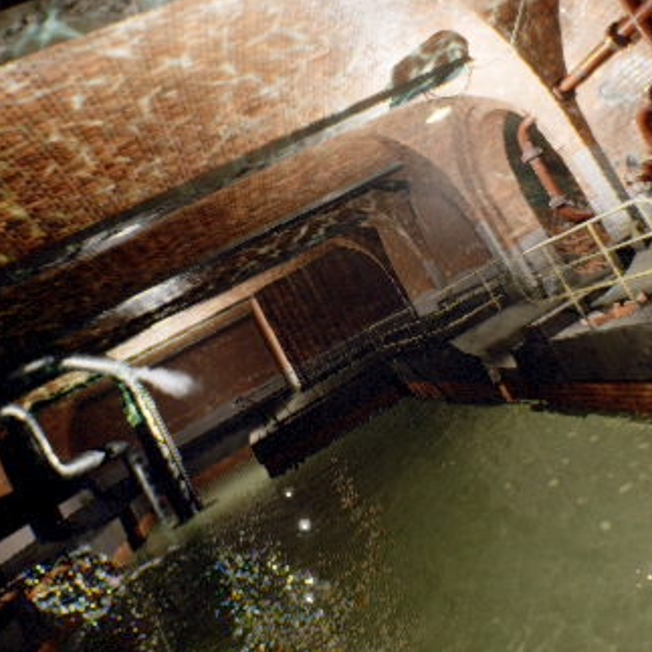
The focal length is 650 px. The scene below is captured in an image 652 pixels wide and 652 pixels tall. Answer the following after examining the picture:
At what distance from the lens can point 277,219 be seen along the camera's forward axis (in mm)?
14051

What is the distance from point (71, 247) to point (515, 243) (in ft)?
30.7

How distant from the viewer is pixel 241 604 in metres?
23.0

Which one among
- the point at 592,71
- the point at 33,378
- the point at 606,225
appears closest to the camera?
the point at 592,71

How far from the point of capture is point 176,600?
81.2 ft

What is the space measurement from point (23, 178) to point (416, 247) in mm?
13776

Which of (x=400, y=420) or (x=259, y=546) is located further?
(x=259, y=546)

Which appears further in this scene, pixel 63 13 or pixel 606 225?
pixel 606 225

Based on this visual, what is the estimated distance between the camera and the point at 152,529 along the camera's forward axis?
25.4 meters

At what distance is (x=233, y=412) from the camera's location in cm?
3330

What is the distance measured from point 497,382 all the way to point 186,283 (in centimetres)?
865

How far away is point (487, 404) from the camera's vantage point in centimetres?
1381

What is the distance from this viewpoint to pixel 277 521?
30.8m

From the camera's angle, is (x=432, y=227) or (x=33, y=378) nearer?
(x=33, y=378)

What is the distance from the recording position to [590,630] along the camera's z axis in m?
11.6

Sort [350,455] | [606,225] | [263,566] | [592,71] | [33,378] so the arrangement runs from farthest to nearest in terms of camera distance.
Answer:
[263,566]
[350,455]
[33,378]
[606,225]
[592,71]

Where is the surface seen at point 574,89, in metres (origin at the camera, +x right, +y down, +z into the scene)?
(3.91, -3.72, 9.42)

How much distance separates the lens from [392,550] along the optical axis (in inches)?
810

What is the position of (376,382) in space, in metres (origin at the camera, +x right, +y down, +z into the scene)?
(1.74, 1.70, 21.68)

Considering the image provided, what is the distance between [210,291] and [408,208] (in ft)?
20.6

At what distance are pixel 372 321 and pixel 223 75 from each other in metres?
17.5

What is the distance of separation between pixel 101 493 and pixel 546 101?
26777mm

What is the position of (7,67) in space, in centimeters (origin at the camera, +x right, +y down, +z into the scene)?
(-239, -197, 481)
